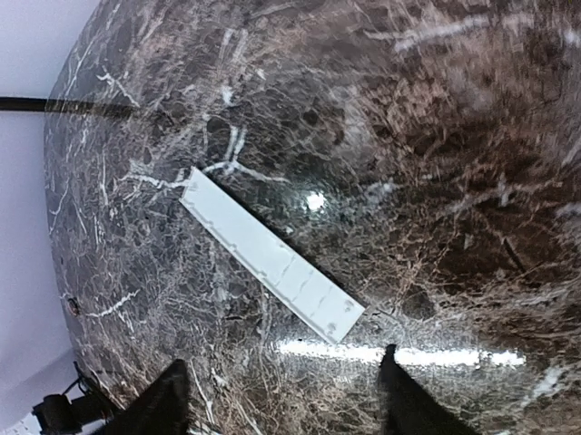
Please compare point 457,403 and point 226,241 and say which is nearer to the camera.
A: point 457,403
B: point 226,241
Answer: A
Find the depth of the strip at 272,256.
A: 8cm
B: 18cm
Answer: B
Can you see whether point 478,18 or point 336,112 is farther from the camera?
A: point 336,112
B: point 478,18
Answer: A
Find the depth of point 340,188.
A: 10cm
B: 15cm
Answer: B
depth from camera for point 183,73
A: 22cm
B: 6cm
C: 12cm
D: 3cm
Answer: A
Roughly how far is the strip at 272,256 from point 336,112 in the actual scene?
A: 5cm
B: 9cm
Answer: B
